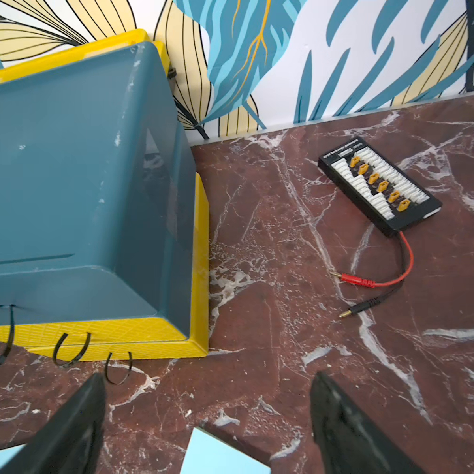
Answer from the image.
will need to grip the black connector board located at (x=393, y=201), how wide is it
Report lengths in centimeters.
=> 7 centimeters.
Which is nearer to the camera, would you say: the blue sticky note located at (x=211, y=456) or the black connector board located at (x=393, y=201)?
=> The blue sticky note.
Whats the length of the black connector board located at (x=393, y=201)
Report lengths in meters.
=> 0.14 meters.
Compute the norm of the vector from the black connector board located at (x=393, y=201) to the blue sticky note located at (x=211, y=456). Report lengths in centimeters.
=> 34 centimeters.
